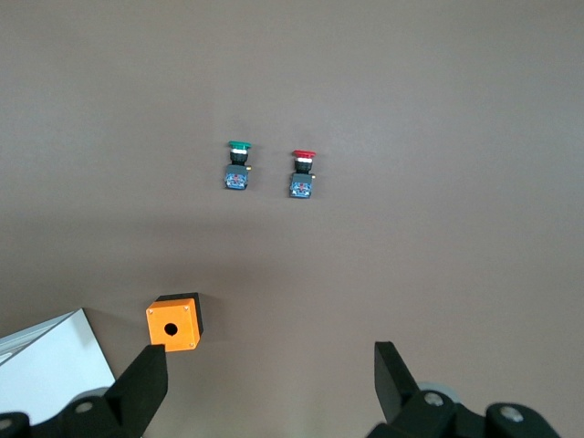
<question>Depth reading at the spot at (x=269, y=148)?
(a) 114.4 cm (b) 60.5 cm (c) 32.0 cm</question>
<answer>(b) 60.5 cm</answer>
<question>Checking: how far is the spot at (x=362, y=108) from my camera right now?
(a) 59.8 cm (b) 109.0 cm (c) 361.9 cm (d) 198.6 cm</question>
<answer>(a) 59.8 cm</answer>
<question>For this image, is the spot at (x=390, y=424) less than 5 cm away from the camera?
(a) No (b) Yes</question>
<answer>(a) No</answer>
